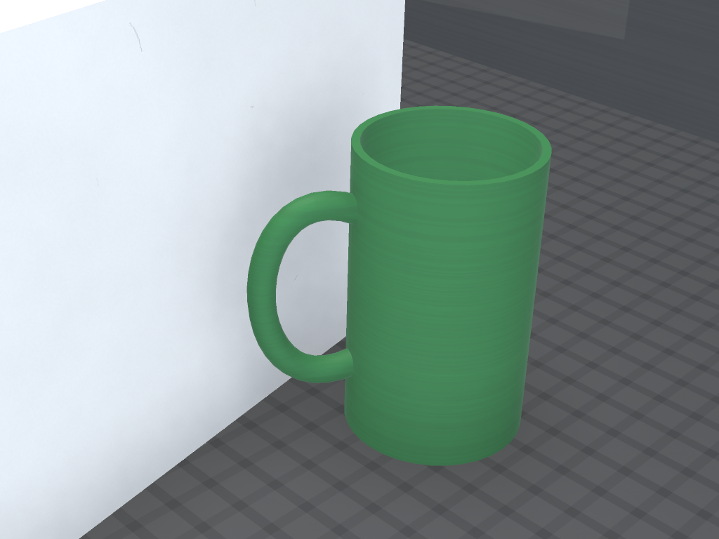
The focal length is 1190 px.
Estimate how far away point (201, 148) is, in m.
0.38
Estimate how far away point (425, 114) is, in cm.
42.3
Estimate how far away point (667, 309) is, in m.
0.52
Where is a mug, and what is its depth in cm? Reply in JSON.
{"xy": [425, 281], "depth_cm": 38.5}
